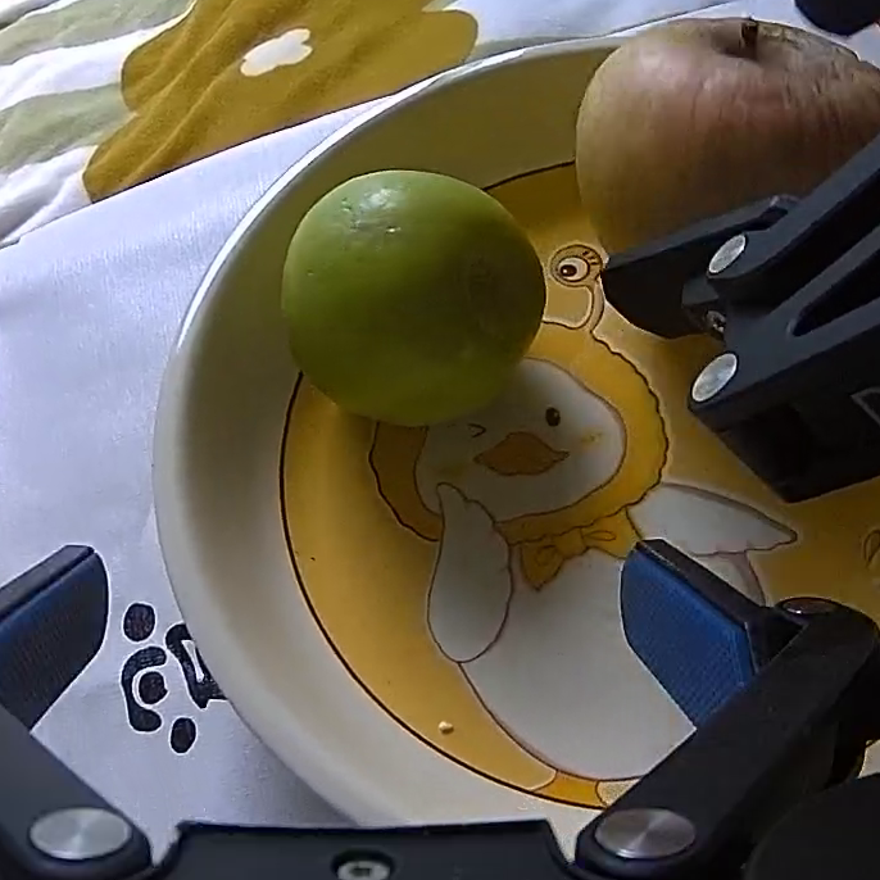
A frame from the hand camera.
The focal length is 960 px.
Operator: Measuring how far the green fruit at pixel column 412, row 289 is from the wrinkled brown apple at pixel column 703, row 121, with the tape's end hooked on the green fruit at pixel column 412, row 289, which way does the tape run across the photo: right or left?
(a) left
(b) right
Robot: b
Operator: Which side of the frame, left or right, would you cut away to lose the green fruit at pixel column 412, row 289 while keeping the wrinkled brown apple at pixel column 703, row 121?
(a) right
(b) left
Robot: b
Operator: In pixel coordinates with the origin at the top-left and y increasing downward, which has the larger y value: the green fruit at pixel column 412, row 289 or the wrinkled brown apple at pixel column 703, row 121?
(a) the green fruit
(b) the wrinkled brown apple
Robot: a
